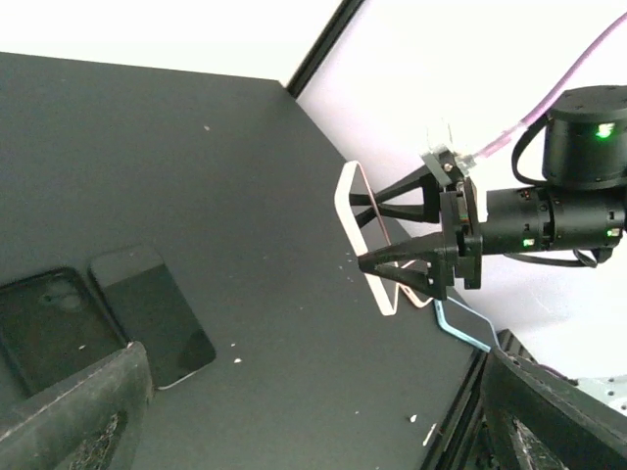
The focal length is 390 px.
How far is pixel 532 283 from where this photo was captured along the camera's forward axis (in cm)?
75.6

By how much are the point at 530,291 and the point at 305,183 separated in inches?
19.53

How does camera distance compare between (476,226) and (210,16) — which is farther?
(210,16)

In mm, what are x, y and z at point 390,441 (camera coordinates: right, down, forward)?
(90, 244, 458)

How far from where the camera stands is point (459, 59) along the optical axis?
2.387 feet

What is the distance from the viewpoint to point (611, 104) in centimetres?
25.3

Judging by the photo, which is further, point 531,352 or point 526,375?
point 531,352

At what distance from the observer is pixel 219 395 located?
373 millimetres

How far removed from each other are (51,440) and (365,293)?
554 mm

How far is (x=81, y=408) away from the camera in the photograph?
2.68 inches

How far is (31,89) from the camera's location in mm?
461

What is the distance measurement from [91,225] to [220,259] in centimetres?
14.5

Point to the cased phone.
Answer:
(361, 236)

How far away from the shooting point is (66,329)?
32.7 centimetres

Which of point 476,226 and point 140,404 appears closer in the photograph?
point 140,404

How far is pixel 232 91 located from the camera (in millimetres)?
734

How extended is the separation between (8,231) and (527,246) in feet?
1.492

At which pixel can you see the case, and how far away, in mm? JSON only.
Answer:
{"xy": [49, 328], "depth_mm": 319}

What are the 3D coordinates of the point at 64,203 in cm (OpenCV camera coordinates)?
(-26.2, -3.6, 39.8)
